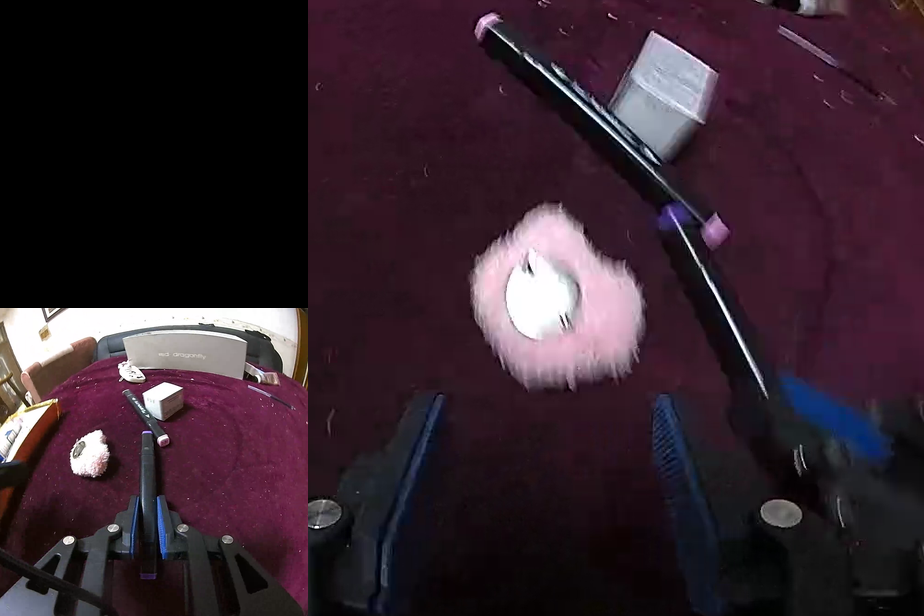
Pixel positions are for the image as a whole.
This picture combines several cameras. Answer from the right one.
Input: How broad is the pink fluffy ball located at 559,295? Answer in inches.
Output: The pink fluffy ball located at 559,295: about 2.4 inches.
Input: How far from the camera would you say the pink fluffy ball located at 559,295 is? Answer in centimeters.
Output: Estimated at 17.6 centimeters.
